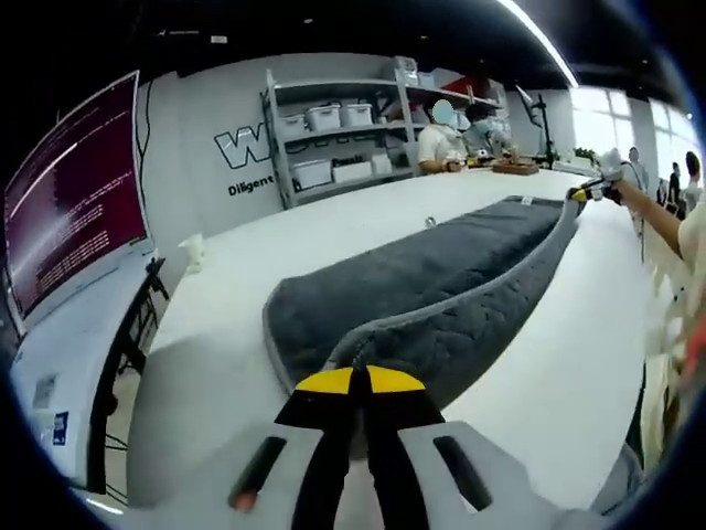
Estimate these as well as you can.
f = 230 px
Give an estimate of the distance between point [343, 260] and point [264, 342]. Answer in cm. 19.7
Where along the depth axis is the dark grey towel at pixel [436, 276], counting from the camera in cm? 27.3
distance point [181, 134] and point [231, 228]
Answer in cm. 128.8
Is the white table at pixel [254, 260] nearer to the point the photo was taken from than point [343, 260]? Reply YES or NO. NO
